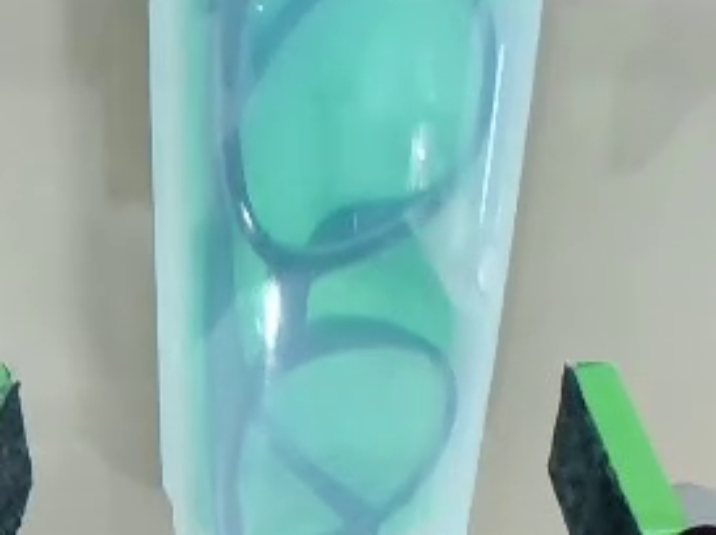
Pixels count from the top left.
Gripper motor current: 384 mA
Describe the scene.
A translucent mint green case holding a pair of dark-framed glasses lies on a plain beige-grey surface. Green and black gripper fingertips are visible at the lower left and right edges.

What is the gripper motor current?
384 mA

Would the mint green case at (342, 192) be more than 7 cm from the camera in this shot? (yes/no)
Yes.

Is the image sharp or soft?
Somewhat soft and blurry

